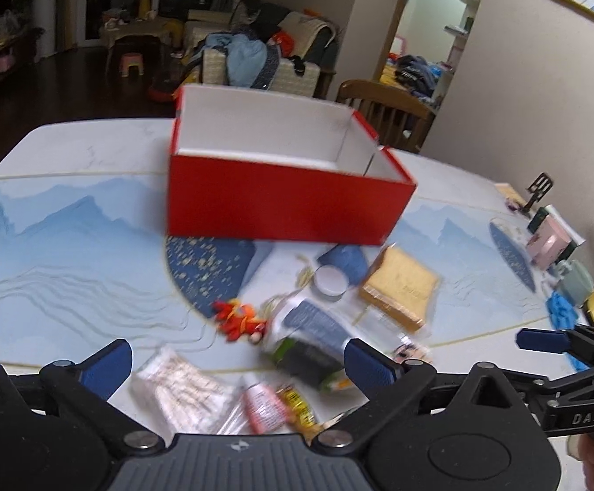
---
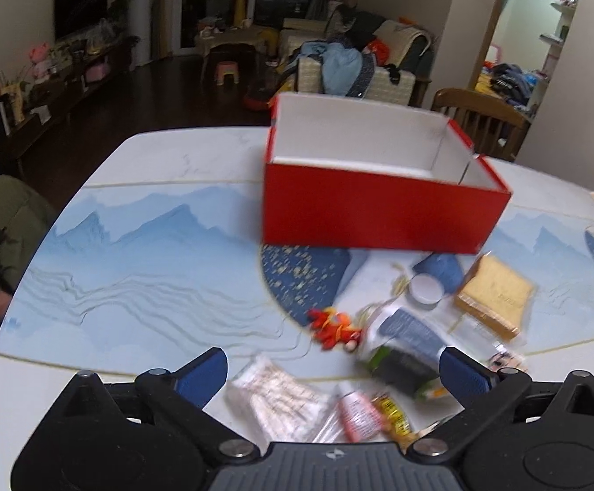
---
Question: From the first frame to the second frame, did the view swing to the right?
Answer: No.

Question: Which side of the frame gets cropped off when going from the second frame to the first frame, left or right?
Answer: Left.

